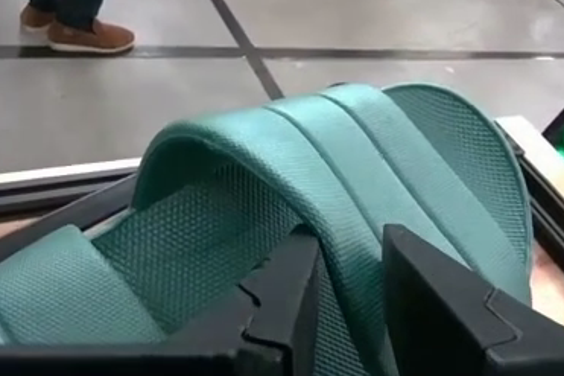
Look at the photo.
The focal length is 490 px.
> fingertips to the green slide seen at (x=351, y=159), forward component along the tool axis only?
Options: 4 millimetres | 19 millimetres | 9 millimetres
19 millimetres
> alignment move for the green slide seen at (x=351, y=159)? I need it in millimeters.
left: 1 millimetre; up: 15 millimetres
